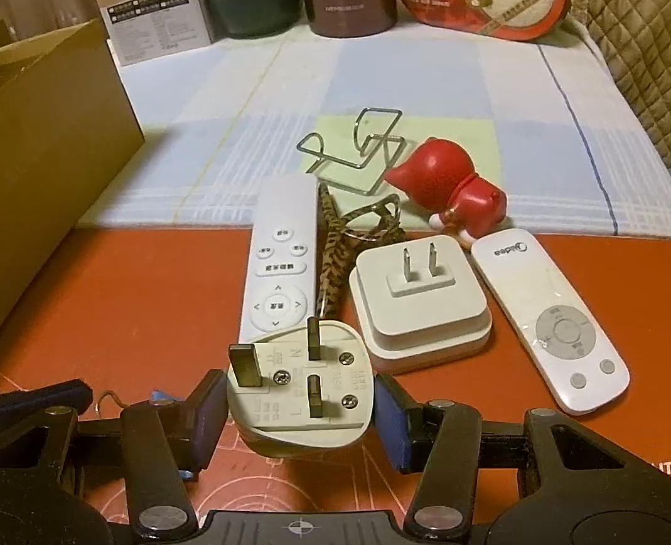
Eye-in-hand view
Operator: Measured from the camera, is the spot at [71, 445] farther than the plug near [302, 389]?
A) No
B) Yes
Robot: A
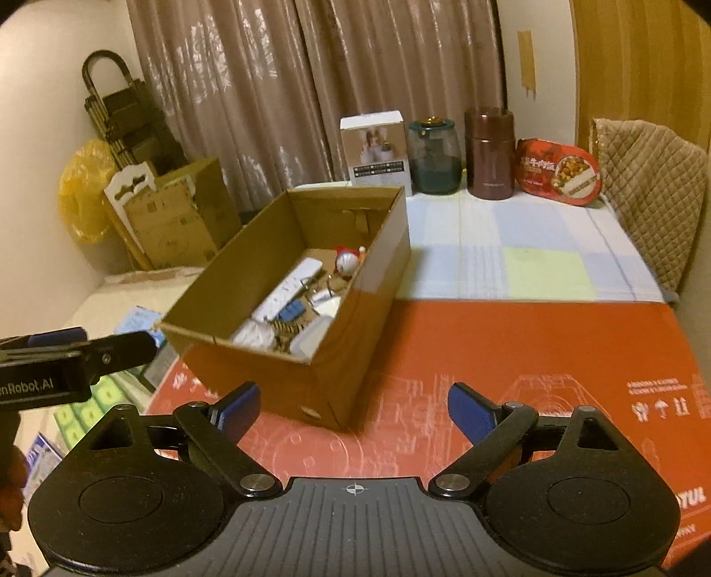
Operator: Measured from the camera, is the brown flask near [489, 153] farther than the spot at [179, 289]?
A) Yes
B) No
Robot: B
